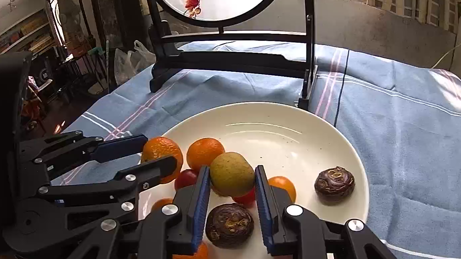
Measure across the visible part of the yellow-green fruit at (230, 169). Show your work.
Actual size ≈ 2.7 cm
Edges: (228, 152), (235, 197)
Size in pixels = √((235 − 228)² + (197 − 152)²) = 46 px
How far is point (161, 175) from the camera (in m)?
0.15
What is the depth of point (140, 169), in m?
0.13
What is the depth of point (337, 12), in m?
0.79
